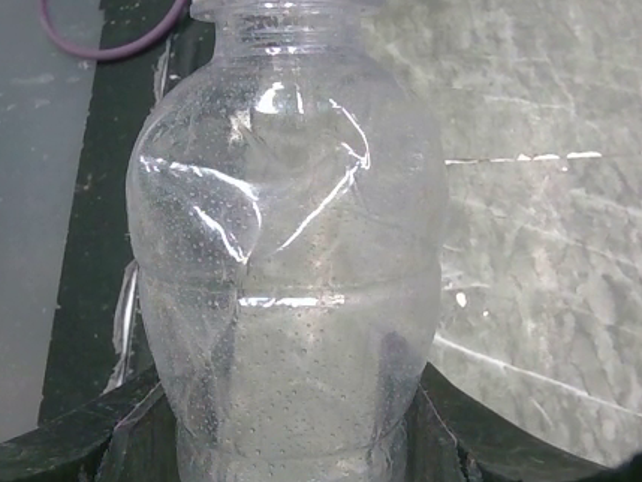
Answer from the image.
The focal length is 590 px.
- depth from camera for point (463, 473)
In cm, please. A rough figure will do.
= 7
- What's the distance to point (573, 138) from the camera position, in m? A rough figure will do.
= 0.34
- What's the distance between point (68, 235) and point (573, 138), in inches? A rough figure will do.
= 13
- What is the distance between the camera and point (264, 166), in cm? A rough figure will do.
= 8
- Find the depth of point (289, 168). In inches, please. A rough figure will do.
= 3
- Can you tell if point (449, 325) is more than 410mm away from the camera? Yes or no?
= no
